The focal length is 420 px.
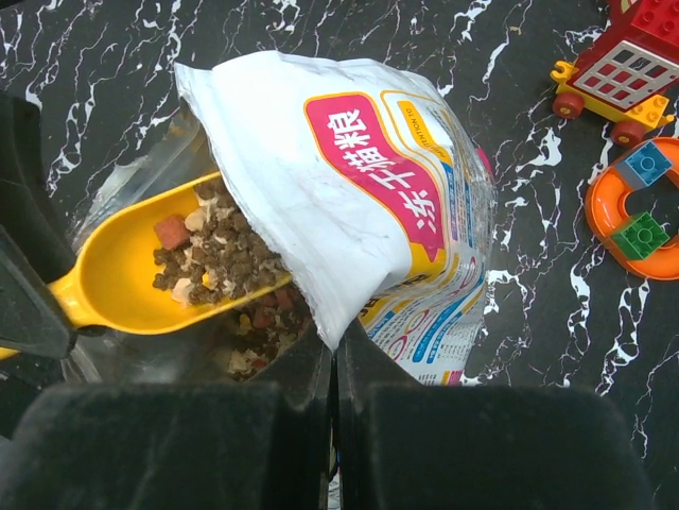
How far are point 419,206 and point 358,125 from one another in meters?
0.040

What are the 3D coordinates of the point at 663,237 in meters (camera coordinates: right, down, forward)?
(0.297, -0.020, 0.378)

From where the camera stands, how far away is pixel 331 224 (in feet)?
0.429

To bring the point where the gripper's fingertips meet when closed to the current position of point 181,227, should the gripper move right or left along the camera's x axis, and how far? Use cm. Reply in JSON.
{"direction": "left", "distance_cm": 7.8}

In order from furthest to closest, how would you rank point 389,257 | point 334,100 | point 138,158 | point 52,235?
point 138,158, point 52,235, point 334,100, point 389,257

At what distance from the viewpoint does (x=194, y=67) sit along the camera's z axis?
1.447 ft

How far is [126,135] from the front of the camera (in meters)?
0.440

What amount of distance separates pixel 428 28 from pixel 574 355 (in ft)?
1.205

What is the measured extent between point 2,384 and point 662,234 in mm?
669

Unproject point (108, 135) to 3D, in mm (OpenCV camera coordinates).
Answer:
(-247, -132, 441)

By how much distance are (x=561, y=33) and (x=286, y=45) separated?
288 millimetres

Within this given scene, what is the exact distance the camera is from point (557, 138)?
1.387ft

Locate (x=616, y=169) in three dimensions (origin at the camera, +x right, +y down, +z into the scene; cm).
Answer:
(26.9, -8.7, 39.9)

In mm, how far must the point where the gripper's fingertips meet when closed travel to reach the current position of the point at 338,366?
58

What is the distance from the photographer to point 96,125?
442 millimetres

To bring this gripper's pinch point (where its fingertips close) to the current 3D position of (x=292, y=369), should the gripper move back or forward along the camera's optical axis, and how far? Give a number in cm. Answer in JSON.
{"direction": "back", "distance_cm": 6.2}

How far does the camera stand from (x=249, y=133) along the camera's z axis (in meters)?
0.145

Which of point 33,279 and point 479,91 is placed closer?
point 33,279

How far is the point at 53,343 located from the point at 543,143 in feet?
1.446

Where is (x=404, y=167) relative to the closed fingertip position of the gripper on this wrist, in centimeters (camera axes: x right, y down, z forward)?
(2.5, -5.3, 0.2)

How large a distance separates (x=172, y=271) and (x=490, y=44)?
1.315ft

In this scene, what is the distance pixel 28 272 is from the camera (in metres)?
0.168

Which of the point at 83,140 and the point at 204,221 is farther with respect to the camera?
the point at 83,140

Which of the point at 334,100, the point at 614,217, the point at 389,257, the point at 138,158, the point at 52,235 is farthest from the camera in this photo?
the point at 138,158

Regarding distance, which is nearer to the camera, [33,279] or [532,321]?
[33,279]

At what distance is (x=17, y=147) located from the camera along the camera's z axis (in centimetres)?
19.4

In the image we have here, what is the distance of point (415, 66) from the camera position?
433mm
